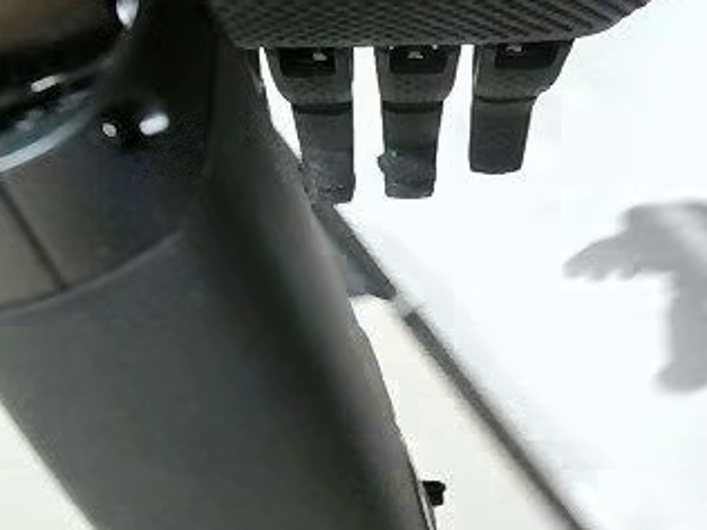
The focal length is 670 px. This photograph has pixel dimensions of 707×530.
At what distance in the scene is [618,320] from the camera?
67.0cm

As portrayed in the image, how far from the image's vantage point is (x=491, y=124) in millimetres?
172

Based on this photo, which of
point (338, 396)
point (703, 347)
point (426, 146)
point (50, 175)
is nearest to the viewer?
point (50, 175)

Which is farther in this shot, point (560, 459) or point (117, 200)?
point (560, 459)

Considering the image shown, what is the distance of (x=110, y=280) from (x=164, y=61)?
0.018 metres

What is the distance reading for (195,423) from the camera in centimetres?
6.3

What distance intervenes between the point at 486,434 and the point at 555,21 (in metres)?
0.648

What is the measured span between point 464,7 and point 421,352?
2.258 feet

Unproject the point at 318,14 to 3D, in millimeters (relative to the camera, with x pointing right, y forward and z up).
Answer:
(-4, 75, 27)

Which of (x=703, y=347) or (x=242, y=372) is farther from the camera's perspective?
(x=703, y=347)

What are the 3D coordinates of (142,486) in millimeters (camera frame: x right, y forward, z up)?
(-21, 65, -22)

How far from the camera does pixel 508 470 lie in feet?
2.158

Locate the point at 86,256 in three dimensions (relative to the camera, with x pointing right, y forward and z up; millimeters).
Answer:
(-22, 55, 1)

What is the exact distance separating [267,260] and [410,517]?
4.4 cm

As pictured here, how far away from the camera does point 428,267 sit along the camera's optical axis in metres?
0.784

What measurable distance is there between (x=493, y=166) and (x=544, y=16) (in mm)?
111

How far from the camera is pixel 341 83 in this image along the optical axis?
138mm

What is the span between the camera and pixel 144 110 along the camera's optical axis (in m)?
0.053

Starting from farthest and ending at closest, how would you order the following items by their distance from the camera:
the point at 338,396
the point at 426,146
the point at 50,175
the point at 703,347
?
the point at 703,347 > the point at 426,146 > the point at 338,396 > the point at 50,175

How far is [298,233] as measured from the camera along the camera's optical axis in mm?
66

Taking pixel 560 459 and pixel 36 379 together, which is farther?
pixel 560 459

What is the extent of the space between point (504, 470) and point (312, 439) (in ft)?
2.066

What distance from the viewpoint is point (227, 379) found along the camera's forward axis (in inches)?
2.47
